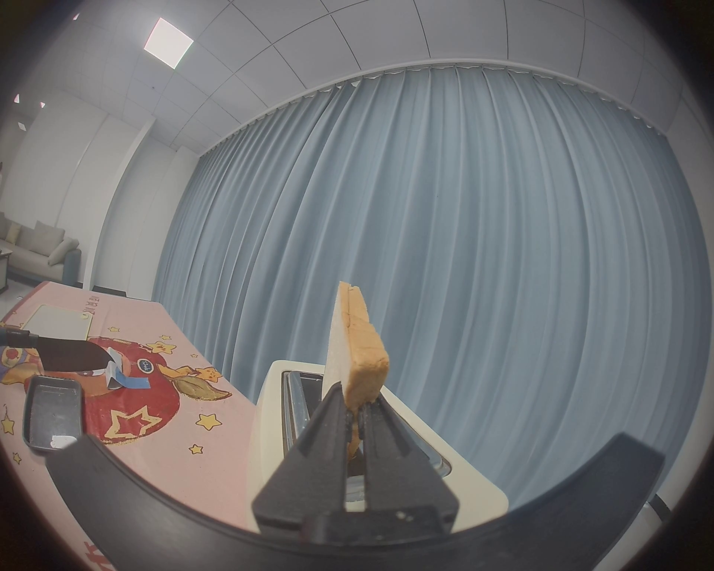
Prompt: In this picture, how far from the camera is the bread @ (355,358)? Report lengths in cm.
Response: 6cm

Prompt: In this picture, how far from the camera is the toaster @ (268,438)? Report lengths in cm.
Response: 9cm

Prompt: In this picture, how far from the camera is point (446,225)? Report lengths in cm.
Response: 71cm

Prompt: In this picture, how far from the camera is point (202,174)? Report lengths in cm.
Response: 219cm

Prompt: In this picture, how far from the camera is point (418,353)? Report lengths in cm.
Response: 67cm

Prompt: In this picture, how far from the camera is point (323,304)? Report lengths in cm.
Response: 85cm

